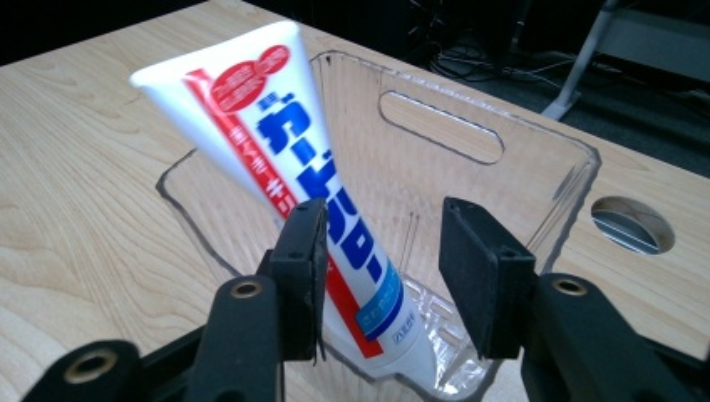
far object point [645, 61] vs point [607, 272]: point [645, 61]
point [151, 235] camera range: 0.230 metres
point [114, 330]/point [30, 164] farther from lens: point [30, 164]
Euclidean point [607, 272]–point [30, 164]: 0.405 metres
point [447, 54] distance from viewpoint: 1.784 metres
true distance point [114, 330] to point [447, 54]: 1.873 metres
